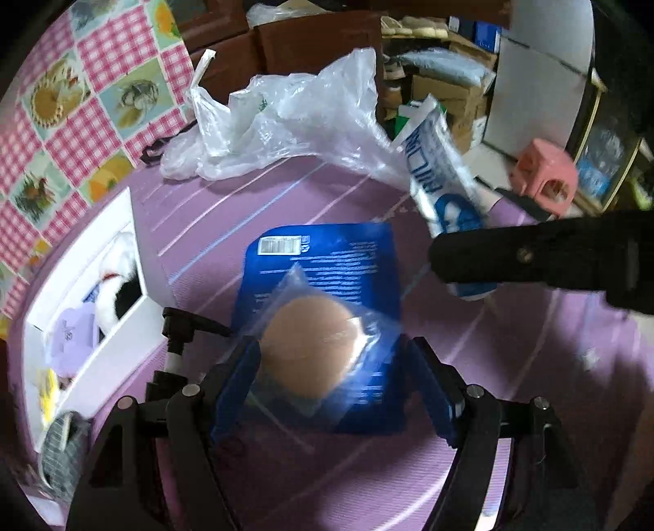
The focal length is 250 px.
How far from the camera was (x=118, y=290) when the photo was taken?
117mm

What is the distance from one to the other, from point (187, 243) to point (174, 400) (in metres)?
0.160

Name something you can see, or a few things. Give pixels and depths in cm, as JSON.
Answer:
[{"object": "blue packet", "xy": [327, 266], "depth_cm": 15.2}, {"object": "bagged sponge", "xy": [313, 351], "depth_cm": 11.7}]

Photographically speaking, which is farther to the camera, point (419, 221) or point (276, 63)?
point (276, 63)

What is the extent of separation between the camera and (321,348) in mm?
117

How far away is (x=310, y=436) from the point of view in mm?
105

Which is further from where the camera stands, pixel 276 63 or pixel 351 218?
pixel 276 63

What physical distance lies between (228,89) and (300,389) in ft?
1.724

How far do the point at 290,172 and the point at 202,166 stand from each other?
0.090 m

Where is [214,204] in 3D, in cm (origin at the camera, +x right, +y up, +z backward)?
(-10.9, 6.5, -20.7)

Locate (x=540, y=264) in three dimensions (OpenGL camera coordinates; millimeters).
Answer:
(58, 3, -52)

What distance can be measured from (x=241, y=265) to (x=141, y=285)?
0.071m

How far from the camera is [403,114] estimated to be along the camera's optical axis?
0.699m

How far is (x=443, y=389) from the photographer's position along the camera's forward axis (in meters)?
0.072

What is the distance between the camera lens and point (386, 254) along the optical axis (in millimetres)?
153

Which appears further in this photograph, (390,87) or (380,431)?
(390,87)

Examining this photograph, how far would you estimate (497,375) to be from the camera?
10.7 centimetres

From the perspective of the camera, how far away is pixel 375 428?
10.3cm
